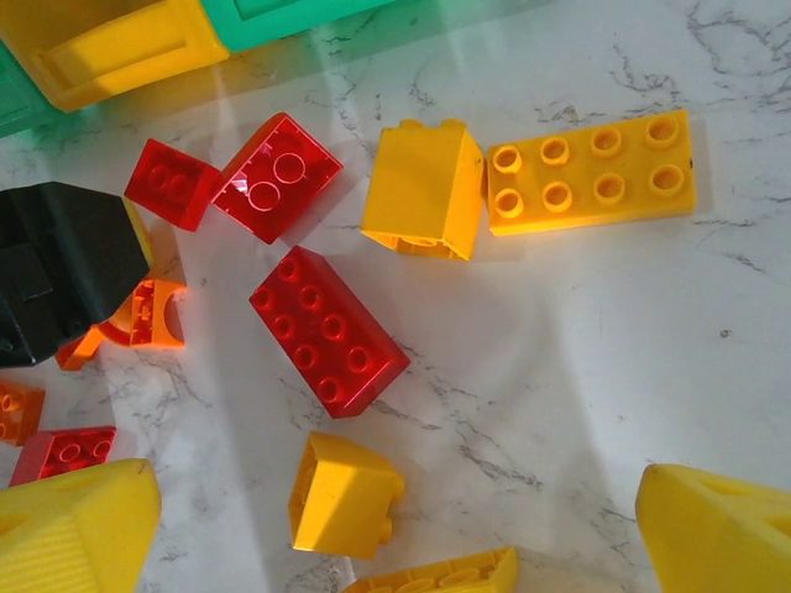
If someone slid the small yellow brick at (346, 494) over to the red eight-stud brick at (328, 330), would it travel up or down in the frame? up
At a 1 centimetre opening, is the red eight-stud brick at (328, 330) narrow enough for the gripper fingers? no
